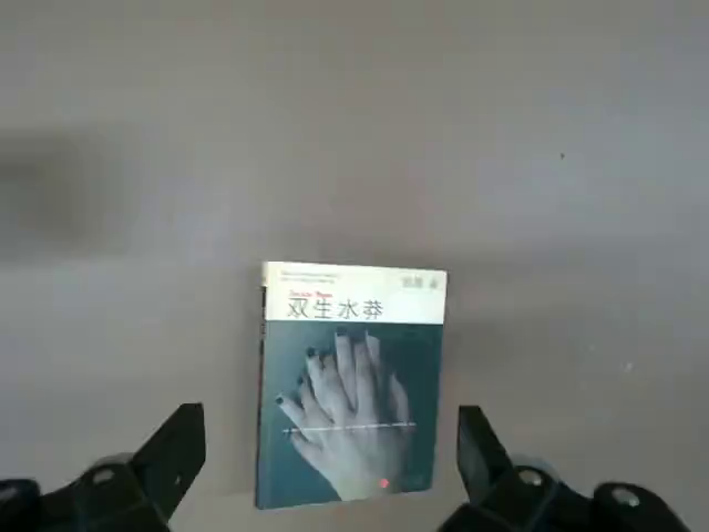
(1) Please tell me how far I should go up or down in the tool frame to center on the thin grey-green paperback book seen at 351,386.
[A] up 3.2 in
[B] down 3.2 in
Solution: B
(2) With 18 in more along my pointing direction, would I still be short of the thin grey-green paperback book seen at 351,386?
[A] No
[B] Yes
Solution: A
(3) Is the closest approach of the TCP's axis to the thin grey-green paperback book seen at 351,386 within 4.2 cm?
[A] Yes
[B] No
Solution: B
